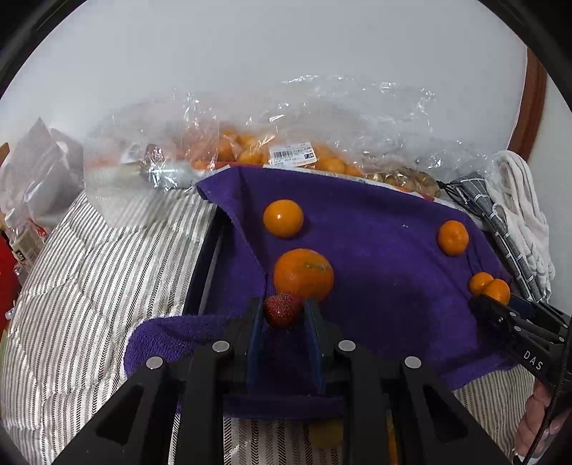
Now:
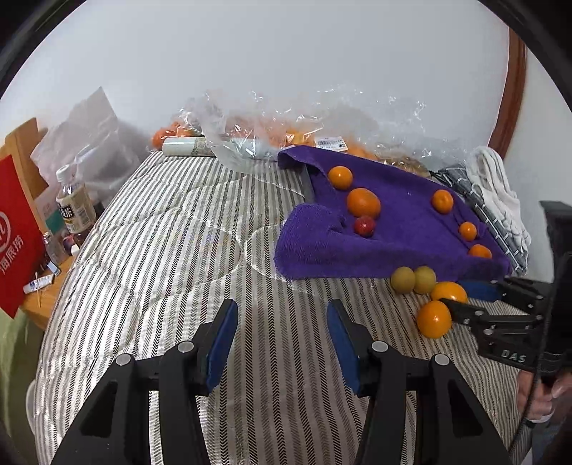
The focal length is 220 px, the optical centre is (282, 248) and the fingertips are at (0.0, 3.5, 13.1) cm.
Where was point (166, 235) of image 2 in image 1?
[58, 320]
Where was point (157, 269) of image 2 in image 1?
[49, 361]
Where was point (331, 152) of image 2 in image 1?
[279, 172]
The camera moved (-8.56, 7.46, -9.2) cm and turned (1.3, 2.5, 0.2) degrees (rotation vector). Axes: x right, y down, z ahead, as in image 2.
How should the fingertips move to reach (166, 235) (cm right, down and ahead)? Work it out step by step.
Same point in image 1: (58, 320)
Lens distortion: too large to triangulate
Estimated depth ≈ 18.5 cm
Right of the camera ≈ -10.9 cm
Down from the camera ≈ -1.1 cm
Offset = (right, down, depth) - fingertips = (-10.9, -1.1, 18.5) - (0.0, 3.5, 13.1) = (-10.9, -4.6, 5.4) cm
Between the fingers? no
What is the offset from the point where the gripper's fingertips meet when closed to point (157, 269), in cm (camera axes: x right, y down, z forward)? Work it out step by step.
Same point in image 1: (49, 361)
Lens distortion: too large to triangulate
Estimated depth ≈ 15.8 cm
Right of the camera ≈ -10.2 cm
Down from the camera ≈ 1.7 cm
Offset = (right, down, depth) - fingertips = (-10.2, 1.7, 15.8) - (0.0, 3.5, 13.1) = (-10.2, -1.8, 2.7) cm
Between the fingers? no
